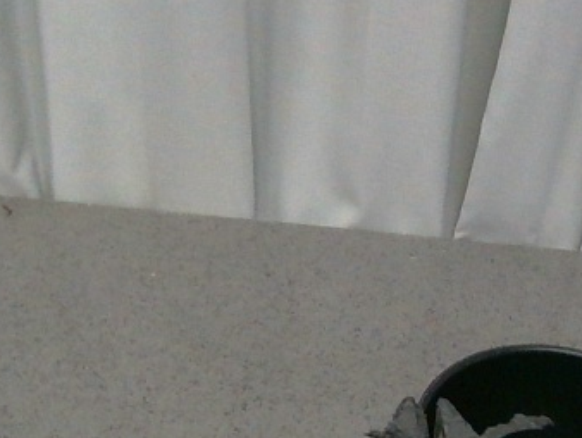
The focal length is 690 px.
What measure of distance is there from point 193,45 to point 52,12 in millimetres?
123

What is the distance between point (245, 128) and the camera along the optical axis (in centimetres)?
64.5

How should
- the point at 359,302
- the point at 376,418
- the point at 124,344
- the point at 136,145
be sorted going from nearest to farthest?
the point at 376,418 → the point at 124,344 → the point at 359,302 → the point at 136,145

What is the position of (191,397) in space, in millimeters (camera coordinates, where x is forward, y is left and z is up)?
(473, 68, -123)

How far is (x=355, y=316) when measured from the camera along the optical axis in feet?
1.819

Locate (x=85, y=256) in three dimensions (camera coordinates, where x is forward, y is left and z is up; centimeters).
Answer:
(62.9, 18.2, -3.4)

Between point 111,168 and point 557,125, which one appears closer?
point 557,125

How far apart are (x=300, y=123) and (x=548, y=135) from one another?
0.723 feet

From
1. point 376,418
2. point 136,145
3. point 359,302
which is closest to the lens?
point 376,418

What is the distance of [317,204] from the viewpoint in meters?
0.676

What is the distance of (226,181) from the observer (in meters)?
0.675

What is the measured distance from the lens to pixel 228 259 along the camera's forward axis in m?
0.626

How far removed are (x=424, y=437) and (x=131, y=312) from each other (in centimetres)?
49.5

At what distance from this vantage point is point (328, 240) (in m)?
0.656

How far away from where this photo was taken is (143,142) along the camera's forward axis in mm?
670

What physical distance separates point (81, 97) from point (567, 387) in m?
0.491

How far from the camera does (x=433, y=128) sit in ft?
1.985

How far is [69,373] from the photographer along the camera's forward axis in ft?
1.625

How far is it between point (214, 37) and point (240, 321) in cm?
24.2

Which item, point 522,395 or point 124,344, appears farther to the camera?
point 124,344

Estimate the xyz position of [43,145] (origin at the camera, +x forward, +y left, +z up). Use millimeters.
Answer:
(702, 239, 69)

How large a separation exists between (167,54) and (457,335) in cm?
34.3
